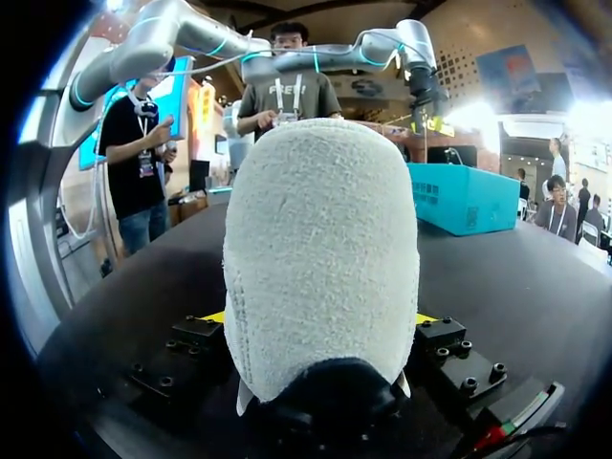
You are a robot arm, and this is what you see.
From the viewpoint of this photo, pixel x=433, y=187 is 16 inches away.
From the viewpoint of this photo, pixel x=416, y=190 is 18 inches away.
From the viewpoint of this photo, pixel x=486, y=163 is 142 inches away.
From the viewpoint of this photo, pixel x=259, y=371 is 2 inches away.
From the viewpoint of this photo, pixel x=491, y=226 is 14 inches away.
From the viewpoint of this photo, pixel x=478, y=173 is 12 inches away.
